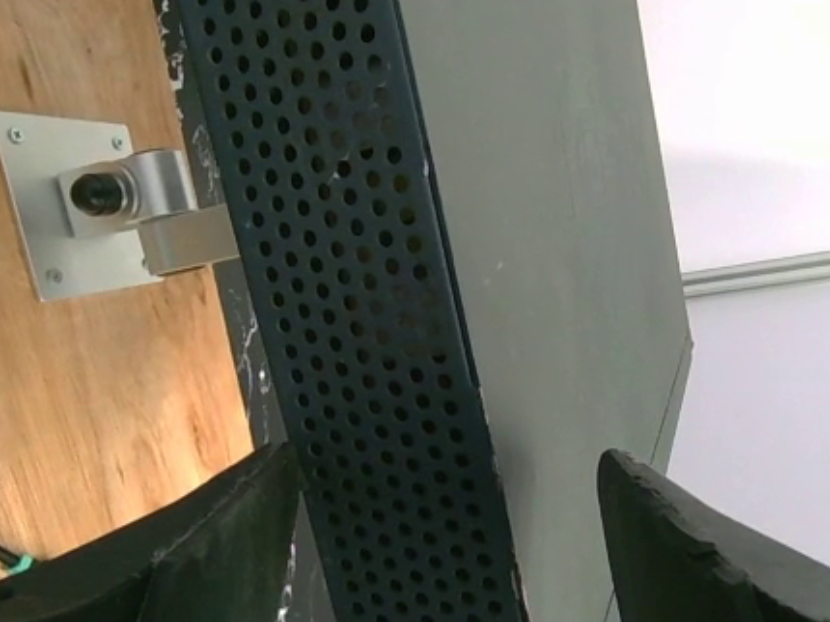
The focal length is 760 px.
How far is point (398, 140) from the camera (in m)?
0.12
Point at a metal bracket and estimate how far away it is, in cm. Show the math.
Location: (112, 219)
Edges: (16, 212), (185, 165)
Size in the image = sqrt((185 - 16)^2 + (212 - 165)^2) = 175 px
Physical size: about 9.0 cm
Depth = focal length * physical size / size in the image = 760 * 9.0 / 175 = 39.1 cm
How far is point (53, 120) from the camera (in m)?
0.42
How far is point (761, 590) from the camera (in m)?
0.08
